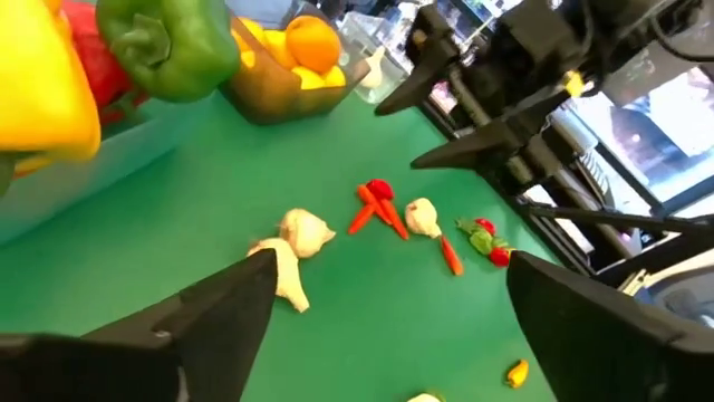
camera range to the garlic bulb at <420, 213> (inches): 17.6
the garlic bulb at <420, 213> est. width (inches): 1.6
range to the green pepper at <167, 37> (inches): 8.3
